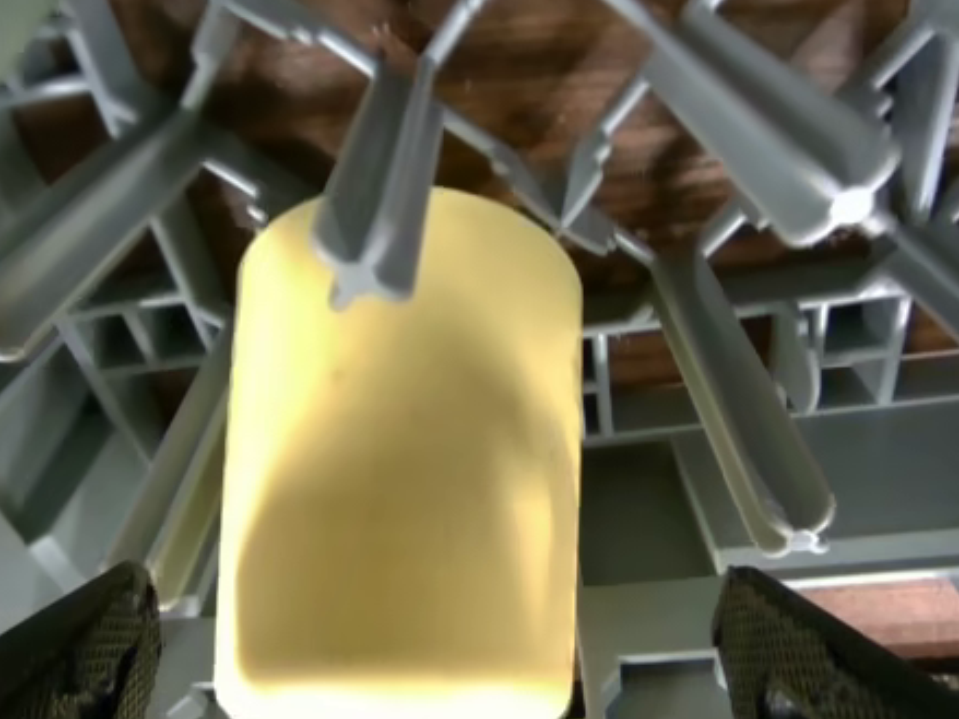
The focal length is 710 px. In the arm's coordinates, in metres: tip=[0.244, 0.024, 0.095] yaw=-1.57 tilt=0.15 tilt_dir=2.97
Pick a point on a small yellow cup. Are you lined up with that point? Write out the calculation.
Small yellow cup: at (398, 492)
Spot straight below the gripper: (438, 531)
Offset right in the image: about -0.006 m
Offset up in the image: about 0.003 m
Image right, in the arm's axes = (cos(yaw), sin(yaw)) = (cos(-1.57), sin(-1.57)) = (0.001, -1.000)
Image up, in the arm's axes = (-sin(yaw), cos(yaw)) = (1.000, 0.001)
Move = offset right * image right + offset up * image up = -0.006 * (0.001, -1.000) + 0.003 * (1.000, 0.001) = (0.003, 0.006) m
Goal = tip + move = (0.244, 0.024) + (0.003, 0.006) = (0.247, 0.030) m
Length of the move = sqrt(0.003^2 + 0.006^2) = 0.007 m
Lined up (within 0.02 m)? 0.007 < 0.02, so yes
